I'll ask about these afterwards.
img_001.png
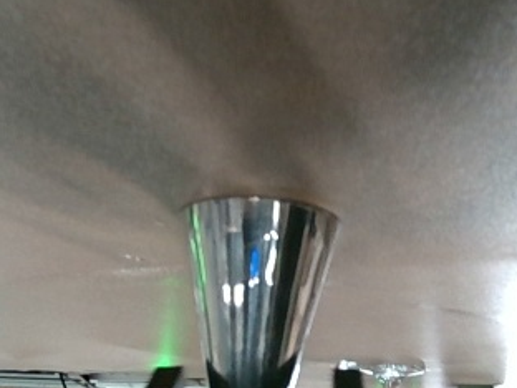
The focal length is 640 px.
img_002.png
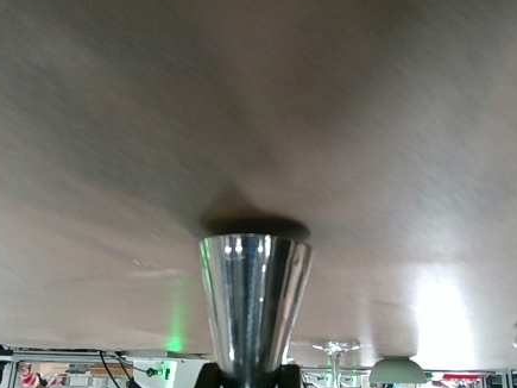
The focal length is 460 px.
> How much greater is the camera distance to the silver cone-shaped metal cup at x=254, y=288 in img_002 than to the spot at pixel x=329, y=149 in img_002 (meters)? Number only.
0.040
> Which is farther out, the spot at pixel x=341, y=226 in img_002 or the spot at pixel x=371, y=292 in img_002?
spot at pixel x=371, y=292 in img_002
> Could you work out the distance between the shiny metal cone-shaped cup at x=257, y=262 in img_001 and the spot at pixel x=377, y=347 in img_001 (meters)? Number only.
0.330
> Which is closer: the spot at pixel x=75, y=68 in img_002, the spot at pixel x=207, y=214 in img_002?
spot at pixel x=75, y=68 in img_002
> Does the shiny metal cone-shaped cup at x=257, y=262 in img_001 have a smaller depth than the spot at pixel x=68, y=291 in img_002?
yes
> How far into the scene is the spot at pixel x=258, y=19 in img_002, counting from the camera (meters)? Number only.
0.063
